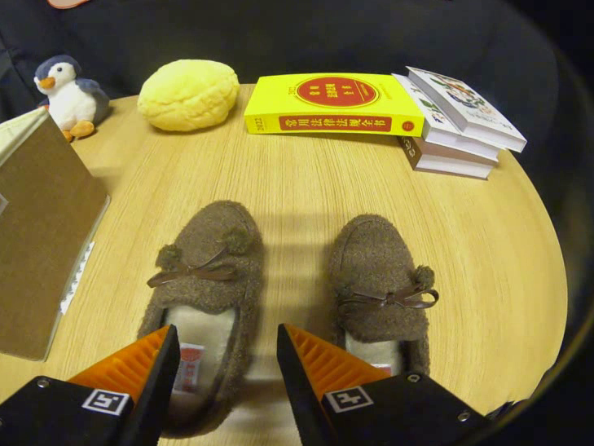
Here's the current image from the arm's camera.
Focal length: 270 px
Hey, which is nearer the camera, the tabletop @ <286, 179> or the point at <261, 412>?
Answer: point at <261, 412>
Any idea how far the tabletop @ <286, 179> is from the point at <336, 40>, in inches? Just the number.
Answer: 16.8
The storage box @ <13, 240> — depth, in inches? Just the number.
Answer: 5.2
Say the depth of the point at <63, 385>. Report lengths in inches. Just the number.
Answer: 1.9
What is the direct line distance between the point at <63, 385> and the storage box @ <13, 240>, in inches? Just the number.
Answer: 7.6
